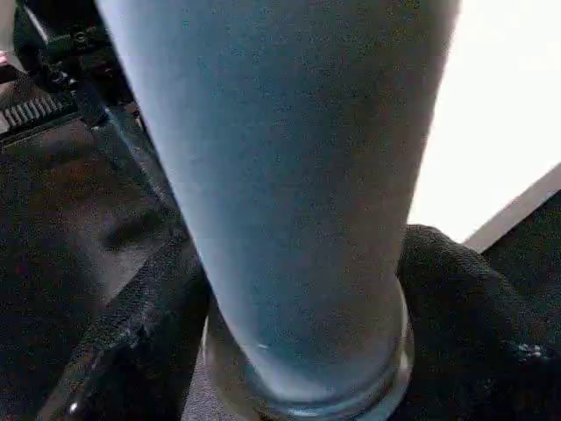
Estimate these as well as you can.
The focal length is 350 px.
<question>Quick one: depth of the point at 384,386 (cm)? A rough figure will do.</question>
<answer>Around 9 cm.</answer>
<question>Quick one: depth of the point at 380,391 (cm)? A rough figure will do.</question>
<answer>Around 9 cm.</answer>
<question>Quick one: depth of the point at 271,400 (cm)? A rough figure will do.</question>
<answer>Around 9 cm.</answer>
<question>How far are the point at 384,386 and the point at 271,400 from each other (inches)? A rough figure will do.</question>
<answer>Around 1 in.</answer>
